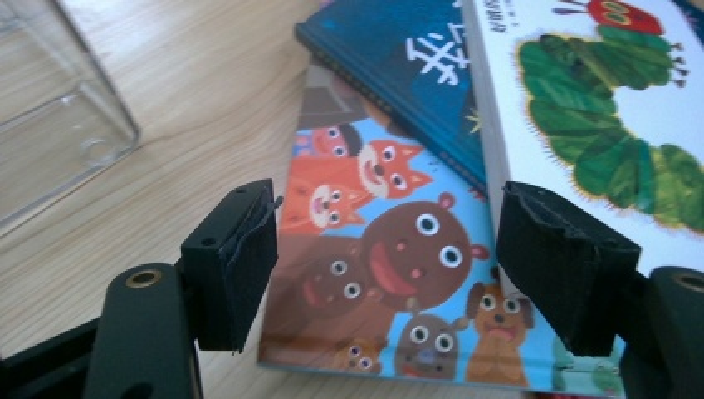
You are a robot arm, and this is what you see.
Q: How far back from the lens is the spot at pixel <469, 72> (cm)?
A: approximately 17.9cm
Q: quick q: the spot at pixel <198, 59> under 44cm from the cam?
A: yes
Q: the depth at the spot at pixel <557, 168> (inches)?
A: approximately 5.6in
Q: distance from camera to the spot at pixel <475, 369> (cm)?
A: approximately 13.0cm
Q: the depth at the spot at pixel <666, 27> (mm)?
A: approximately 197mm
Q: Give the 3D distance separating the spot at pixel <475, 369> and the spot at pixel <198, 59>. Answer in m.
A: approximately 0.200m
